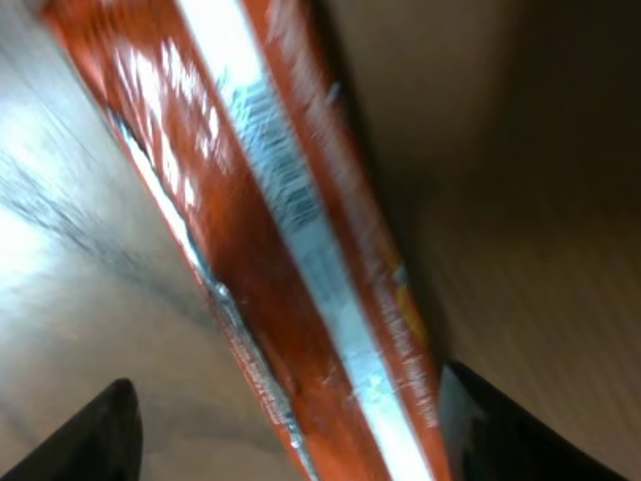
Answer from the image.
Of pixel 95,378 and pixel 304,225, is the latter farther from the camera? Return JSON. Answer: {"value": false}
Can you estimate how far pixel 538,179 is from pixel 562,83? Report lengths in cm. Return JSON. Answer: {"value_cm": 2.3}
What's the 3D distance pixel 461,269 to pixel 95,378? Report lengths in cm. Return JSON. Answer: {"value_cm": 10.4}
What depth does the camera see pixel 437,359 at? Report lengths in cm. Return JSON. Answer: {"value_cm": 14.6}
